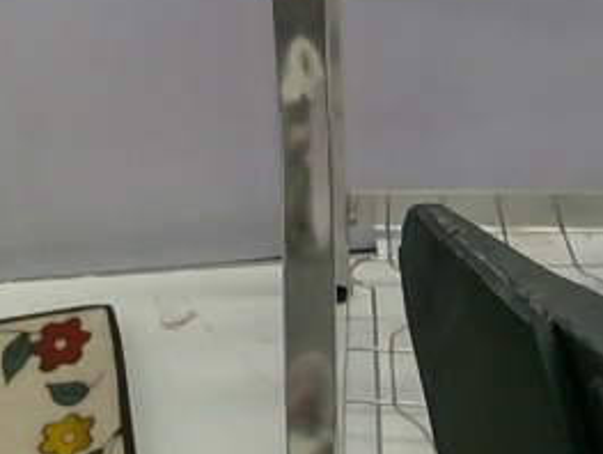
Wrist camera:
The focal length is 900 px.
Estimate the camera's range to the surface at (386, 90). Approximately 63.8 cm.
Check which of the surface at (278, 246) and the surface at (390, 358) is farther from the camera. It would be the surface at (278, 246).
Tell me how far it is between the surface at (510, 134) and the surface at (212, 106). It's about 21.4 cm.
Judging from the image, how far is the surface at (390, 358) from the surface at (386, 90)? Close to 18.3 cm.
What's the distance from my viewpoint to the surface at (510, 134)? 66.4 cm from the camera.
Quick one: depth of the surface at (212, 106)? Approximately 63.4 cm.
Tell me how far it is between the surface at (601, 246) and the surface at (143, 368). Roughly 33.9 cm in a straight line.
